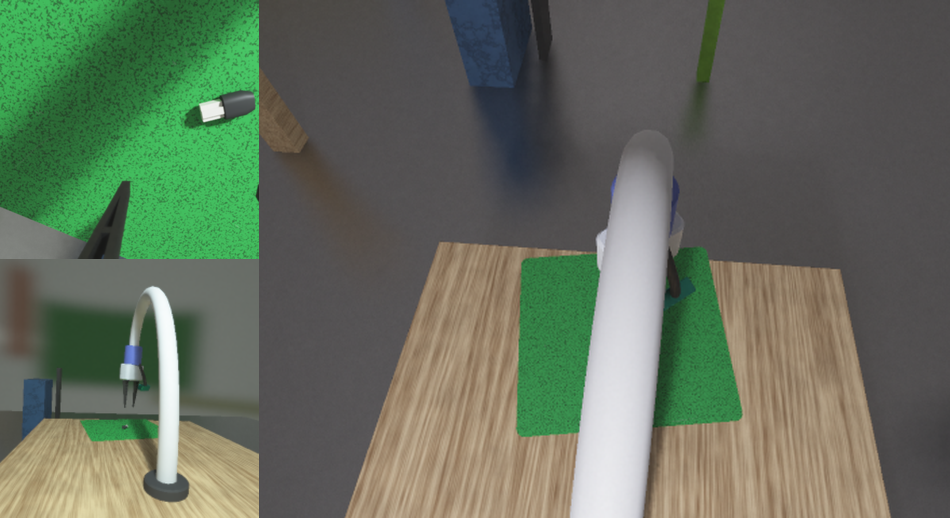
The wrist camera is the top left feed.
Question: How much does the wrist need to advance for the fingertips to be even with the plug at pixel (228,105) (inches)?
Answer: 2.8 inches along the approach axis.

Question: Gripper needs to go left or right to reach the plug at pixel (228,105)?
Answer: Right, judging by the image.

